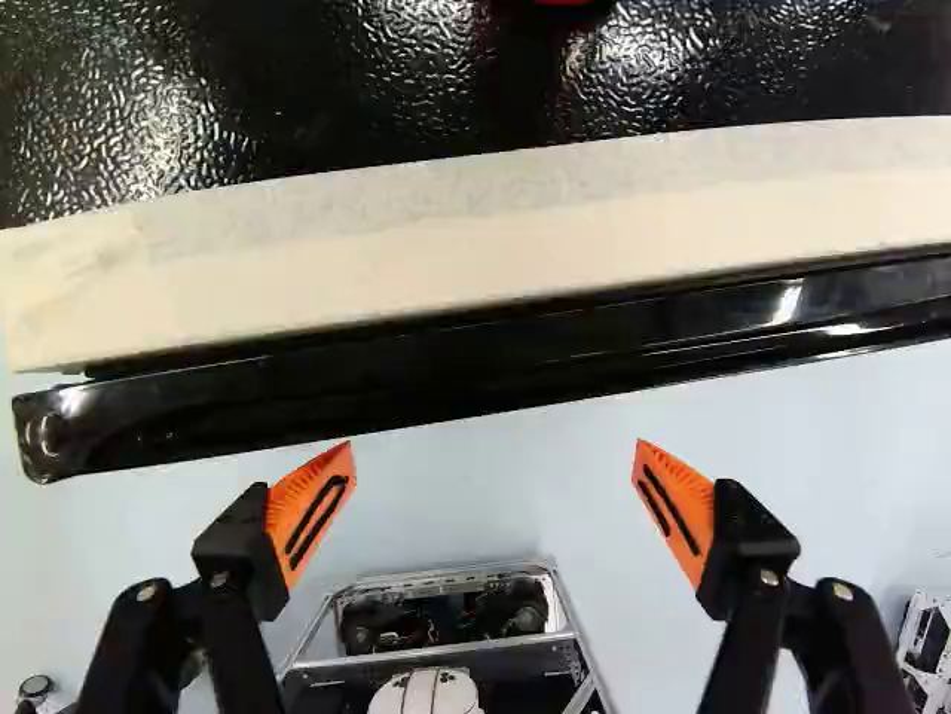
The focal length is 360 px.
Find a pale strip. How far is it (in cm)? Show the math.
Location: (318, 252)
Endpoints: (467, 157), (488, 302)
Apparent span = √((488 − 467)² + (302 − 157)²) = 147 px
Real span ≈ 5.0 cm
Depth = focal length × real span / apparent span = 360 × 5.0 / 147 = 12.2 cm
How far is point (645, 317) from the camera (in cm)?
13.2
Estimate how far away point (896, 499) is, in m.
1.002
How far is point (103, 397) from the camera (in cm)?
12.4
